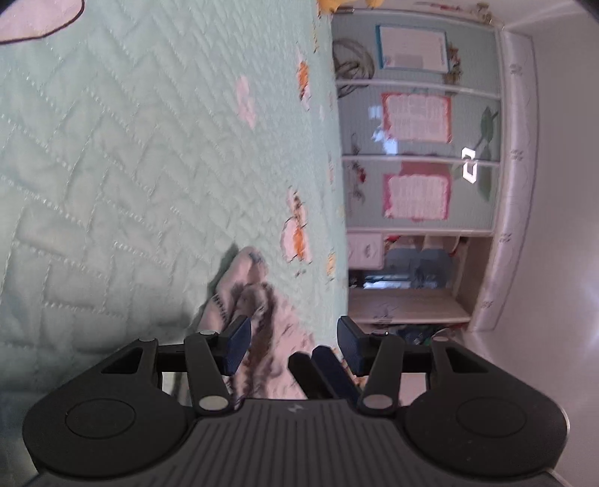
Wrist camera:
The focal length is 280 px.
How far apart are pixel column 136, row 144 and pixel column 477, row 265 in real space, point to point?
325.6 cm
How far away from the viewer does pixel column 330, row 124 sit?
92.7 cm
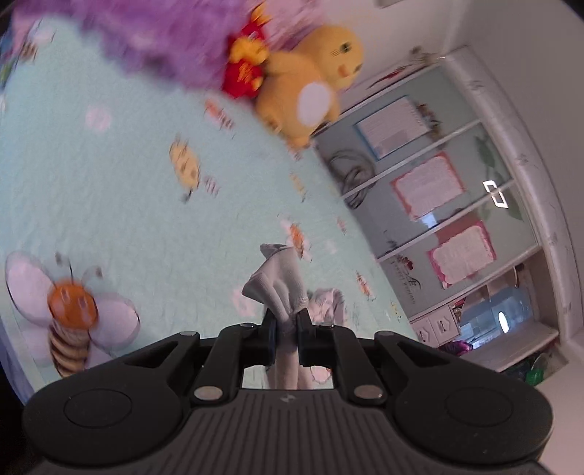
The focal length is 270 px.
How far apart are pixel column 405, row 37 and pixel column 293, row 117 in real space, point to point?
127.6 cm
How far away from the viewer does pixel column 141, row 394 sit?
5.4 cm
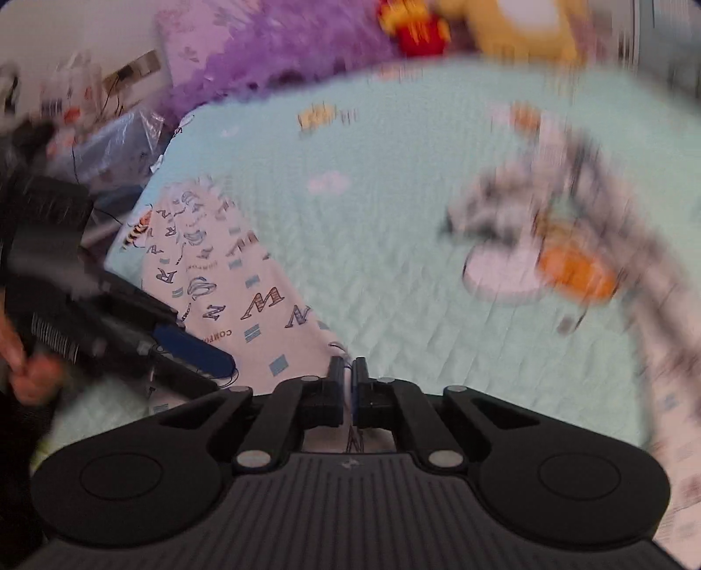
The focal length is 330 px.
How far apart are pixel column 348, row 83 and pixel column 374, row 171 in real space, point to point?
44.4 cm
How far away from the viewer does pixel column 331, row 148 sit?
41.0 cm
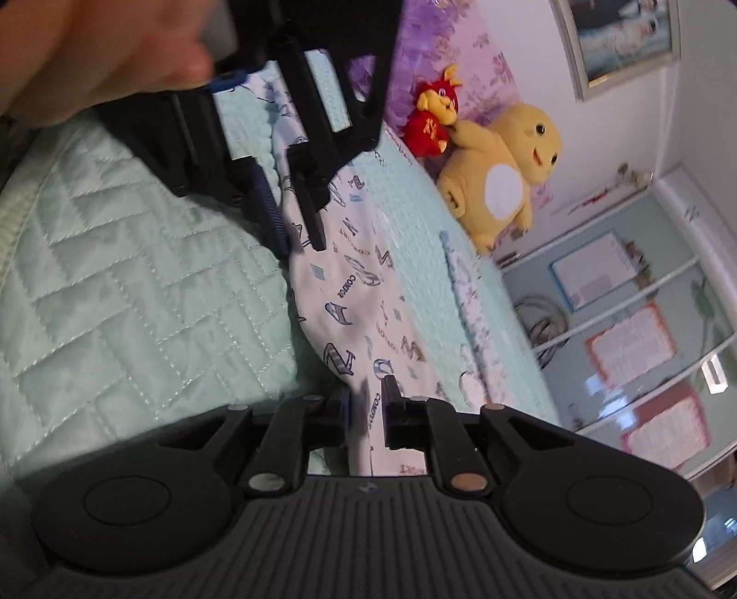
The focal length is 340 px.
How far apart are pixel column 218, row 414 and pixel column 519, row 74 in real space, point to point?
156.6 cm
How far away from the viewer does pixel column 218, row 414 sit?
8.1 cm
